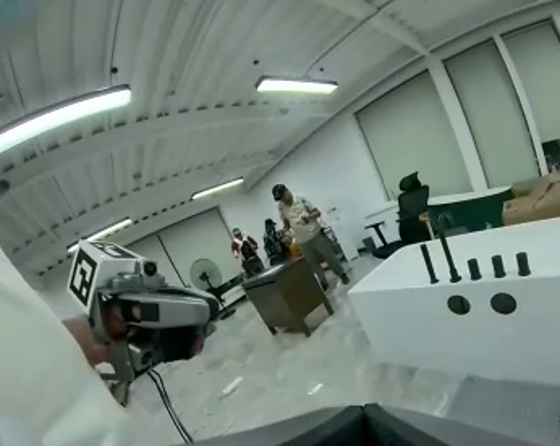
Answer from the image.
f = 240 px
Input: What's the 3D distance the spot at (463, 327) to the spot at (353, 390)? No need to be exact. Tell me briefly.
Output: Looks like 3 ft.
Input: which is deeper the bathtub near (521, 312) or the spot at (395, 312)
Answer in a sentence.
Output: My answer is the spot at (395, 312).
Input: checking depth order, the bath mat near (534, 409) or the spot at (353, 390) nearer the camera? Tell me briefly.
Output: Looks like the bath mat near (534, 409).
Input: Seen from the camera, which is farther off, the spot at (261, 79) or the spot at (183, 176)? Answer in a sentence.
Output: The farther one is the spot at (183, 176).
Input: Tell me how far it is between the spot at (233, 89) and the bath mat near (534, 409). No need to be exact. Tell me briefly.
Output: Best guess: 12 ft.
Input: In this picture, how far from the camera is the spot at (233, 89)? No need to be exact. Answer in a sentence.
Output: The spot at (233, 89) sits about 10 ft away.
